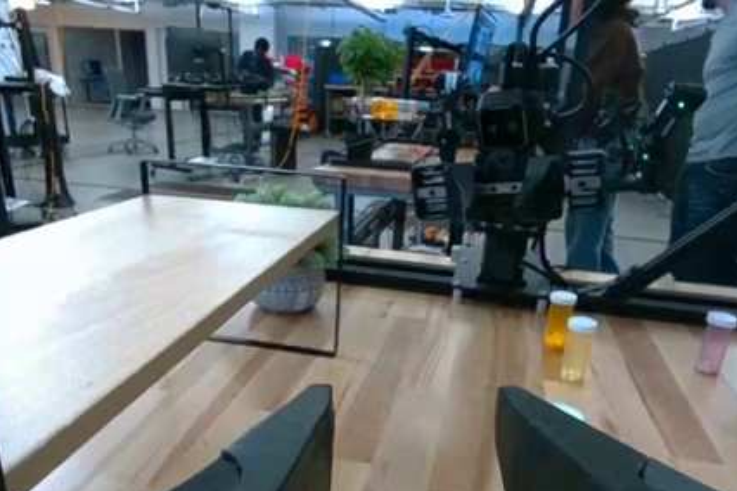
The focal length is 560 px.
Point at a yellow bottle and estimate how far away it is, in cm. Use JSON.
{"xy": [564, 301], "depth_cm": 58.9}
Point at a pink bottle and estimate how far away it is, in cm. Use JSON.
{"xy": [722, 322], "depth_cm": 55.6}
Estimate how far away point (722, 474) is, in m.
0.420
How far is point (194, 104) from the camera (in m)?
4.191
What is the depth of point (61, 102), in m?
4.288
